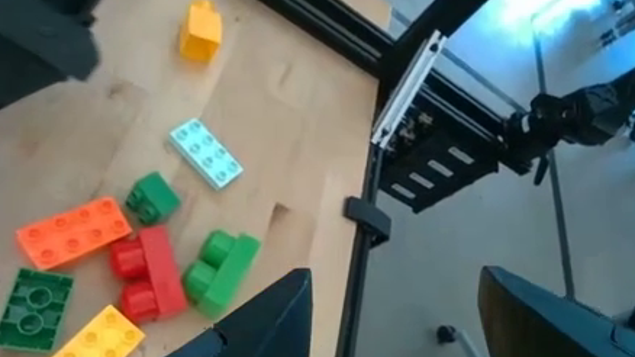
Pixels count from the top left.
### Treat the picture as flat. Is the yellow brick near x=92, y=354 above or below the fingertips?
Below.

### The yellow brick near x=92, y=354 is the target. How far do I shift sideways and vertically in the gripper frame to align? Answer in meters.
0.17 meters left, 0.13 meters down.

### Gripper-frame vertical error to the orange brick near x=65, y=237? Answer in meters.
0.07 meters down.

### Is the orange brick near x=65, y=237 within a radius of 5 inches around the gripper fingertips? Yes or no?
No.

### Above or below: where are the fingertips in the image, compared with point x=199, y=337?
Above.

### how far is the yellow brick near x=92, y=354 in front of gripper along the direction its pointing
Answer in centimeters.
Roughly 14 centimeters.

